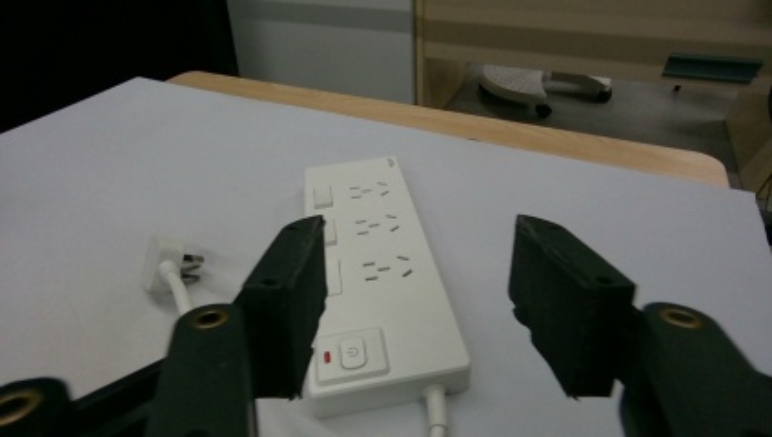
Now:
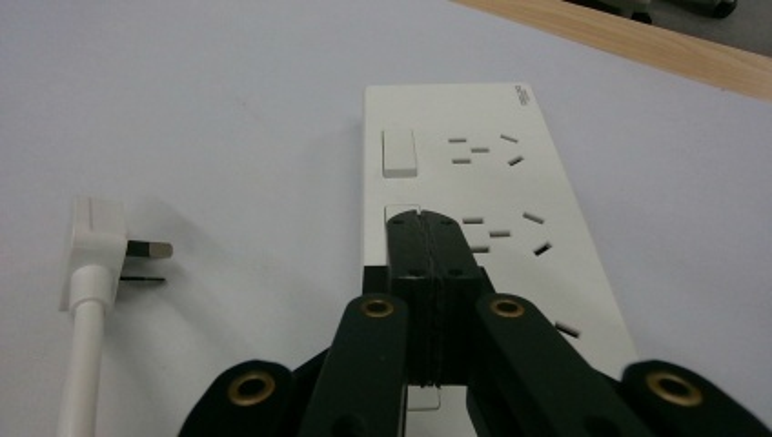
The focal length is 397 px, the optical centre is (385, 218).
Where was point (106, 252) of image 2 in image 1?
[174, 255]
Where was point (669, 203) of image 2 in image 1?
[477, 207]
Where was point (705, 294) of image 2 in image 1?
[490, 245]
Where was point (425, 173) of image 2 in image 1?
[336, 204]
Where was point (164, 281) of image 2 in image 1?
[199, 278]
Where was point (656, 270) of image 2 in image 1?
[466, 238]
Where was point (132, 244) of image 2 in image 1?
[185, 256]
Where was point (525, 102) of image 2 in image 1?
[392, 166]
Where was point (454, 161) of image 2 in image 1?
[352, 197]
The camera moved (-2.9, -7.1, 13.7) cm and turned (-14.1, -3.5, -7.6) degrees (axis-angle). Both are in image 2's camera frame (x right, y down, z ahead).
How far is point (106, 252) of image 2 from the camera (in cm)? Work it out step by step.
Match in image 1: (174, 255)
Lens distortion: small
Without the rotation = (174, 255) rotated by (14.1, 3.5, 7.6) degrees = (205, 131)
Disparity in y = 131 − 252 = -121 px
Pixels from centre = 131 − 218 = -87 px
Depth = (focal length × move down − pixels from centre × move ahead) / disparity = (397 × (-7.1) − (-87) × 13.7) / (-121) = (-2818.7 − (-1191.9)) / (-121) = -1626.8 / (-121) = 13.4 cm
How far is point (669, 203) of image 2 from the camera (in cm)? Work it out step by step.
Match in image 1: (477, 207)
Lens distortion: small
Without the rotation = (477, 207) rotated by (14.1, 3.5, 7.6) degrees = (514, 121)
Disparity in x = 514 − 669 = -155 px
Pixels from centre = 514 − 385 = 129 px
Depth = (focal length × move right − pixels from centre × move ahead) / disparity = (397 × (-2.9) − 129 × 13.7) / (-155) = (-1151.3 − 1767.3) / (-155) = -2918.6 / (-155) = 18.8 cm
